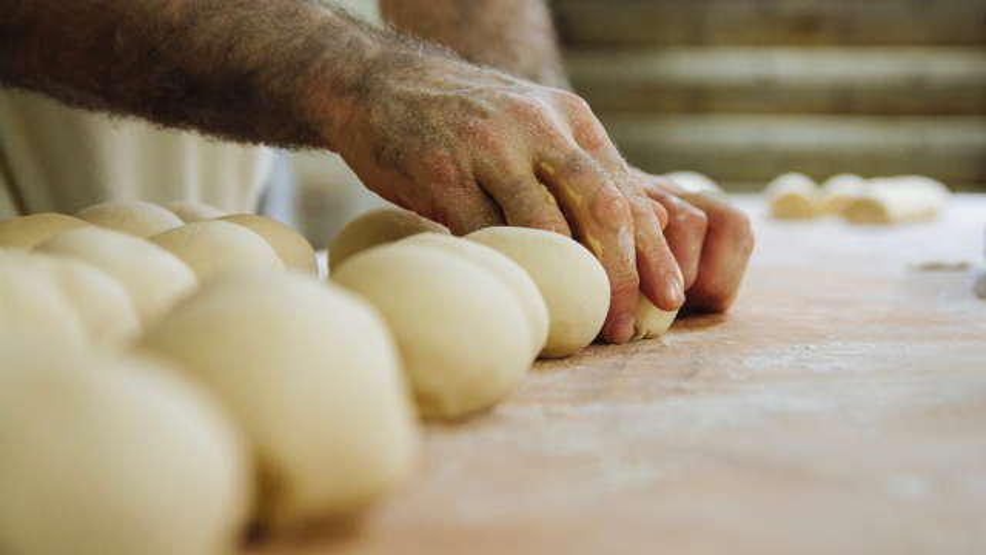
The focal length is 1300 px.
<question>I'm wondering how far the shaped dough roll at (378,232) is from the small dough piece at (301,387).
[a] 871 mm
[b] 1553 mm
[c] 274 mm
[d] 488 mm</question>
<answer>[c] 274 mm</answer>
